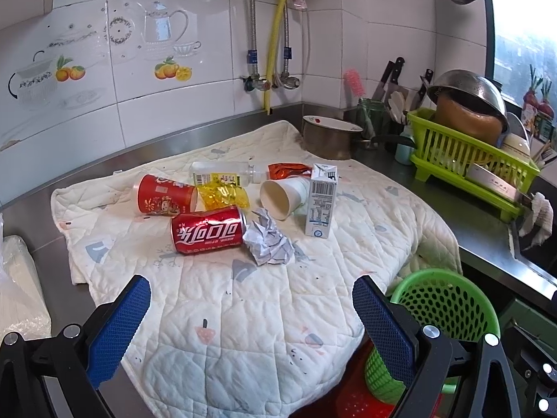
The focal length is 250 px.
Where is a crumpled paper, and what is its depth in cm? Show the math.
Pixel: (268, 243)
Edges: (249, 222), (283, 264)
Apparent size = sqrt((283 - 249)^2 + (264 - 222)^2) = 54 px
Physical size ≈ 8.0 cm
Depth = focal length * physical size / apparent size = 250 * 8.0 / 54 = 37.0 cm
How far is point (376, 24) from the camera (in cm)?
68.6
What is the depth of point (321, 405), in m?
0.43
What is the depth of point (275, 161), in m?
0.68
